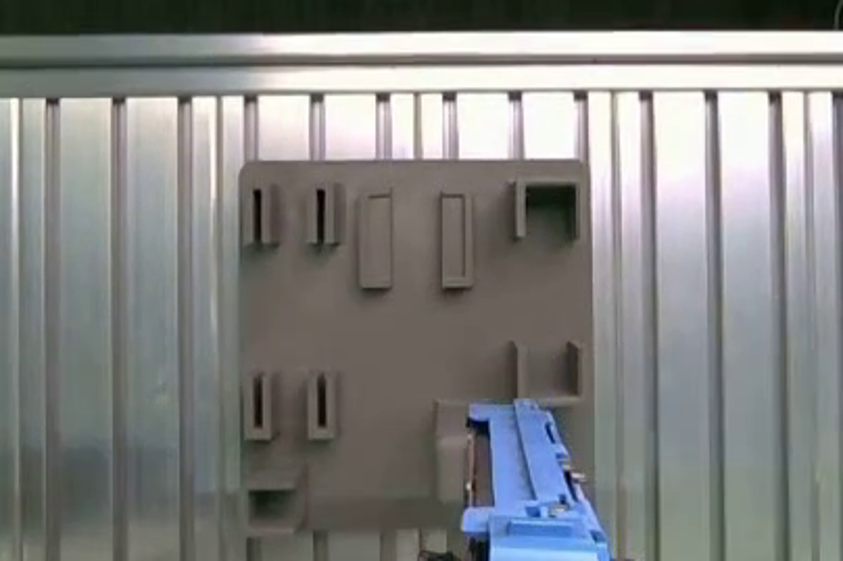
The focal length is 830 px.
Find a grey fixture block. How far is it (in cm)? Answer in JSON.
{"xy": [412, 293], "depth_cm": 48.3}
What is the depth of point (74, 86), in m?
0.490
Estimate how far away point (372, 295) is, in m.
0.482
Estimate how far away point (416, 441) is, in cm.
48.4
